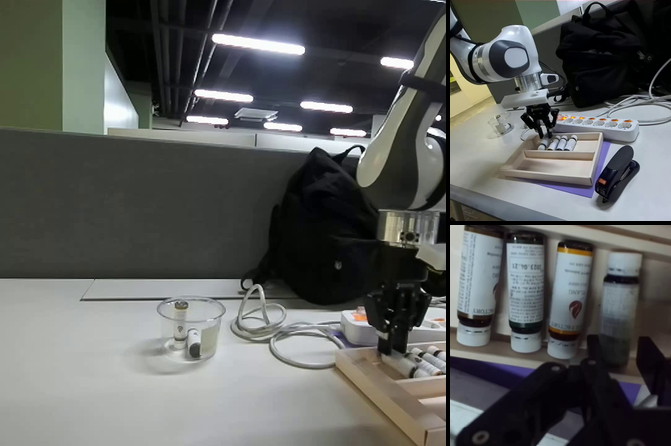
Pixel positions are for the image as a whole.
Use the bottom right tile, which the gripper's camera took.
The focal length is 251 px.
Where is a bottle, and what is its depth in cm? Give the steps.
Position in the image: (619, 299)
Edge pixels: (600, 307), (636, 311)
Size in the image = √((636 − 600)² + (311 − 307)²) = 36 px
True size ≈ 2.4 cm
Depth = focal length × true size / size in the image = 251 × 2.4 / 36 = 16.7 cm
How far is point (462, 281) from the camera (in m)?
0.158
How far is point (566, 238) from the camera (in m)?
0.160
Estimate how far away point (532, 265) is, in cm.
15.7
